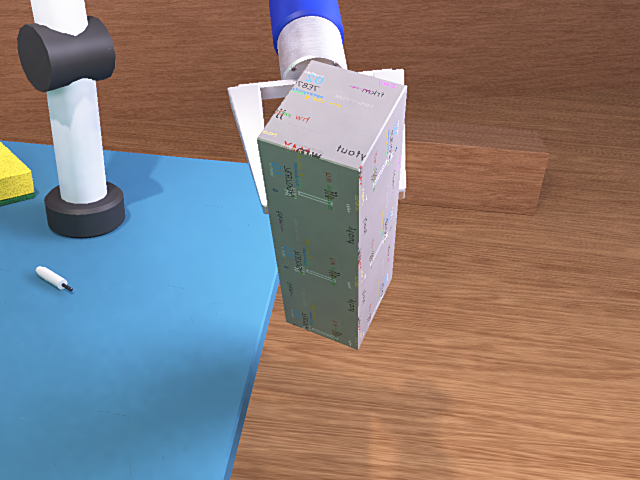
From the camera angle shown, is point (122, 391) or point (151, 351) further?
point (151, 351)

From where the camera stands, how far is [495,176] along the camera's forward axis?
101.12 inches

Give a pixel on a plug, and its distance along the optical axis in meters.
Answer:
[53,278], 0.659 meters

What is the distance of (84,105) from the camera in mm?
690

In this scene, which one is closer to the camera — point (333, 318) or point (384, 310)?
point (333, 318)

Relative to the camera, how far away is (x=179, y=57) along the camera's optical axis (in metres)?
3.147

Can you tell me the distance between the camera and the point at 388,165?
1.420 ft

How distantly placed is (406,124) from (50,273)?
2.149 metres

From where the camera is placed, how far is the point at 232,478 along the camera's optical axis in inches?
58.23

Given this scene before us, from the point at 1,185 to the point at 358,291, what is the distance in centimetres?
50.5

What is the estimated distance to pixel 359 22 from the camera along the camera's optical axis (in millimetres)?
3374

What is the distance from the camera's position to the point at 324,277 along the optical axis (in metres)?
0.478

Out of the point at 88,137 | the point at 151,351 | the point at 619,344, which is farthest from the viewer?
the point at 619,344

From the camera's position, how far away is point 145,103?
3.195 meters

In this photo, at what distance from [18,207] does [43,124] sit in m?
2.495

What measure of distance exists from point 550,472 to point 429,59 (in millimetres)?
2531

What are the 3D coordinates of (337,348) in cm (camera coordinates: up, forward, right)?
(-29.4, 187.9, 4.7)

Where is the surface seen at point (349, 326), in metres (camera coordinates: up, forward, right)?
(-0.065, 0.518, 0.022)
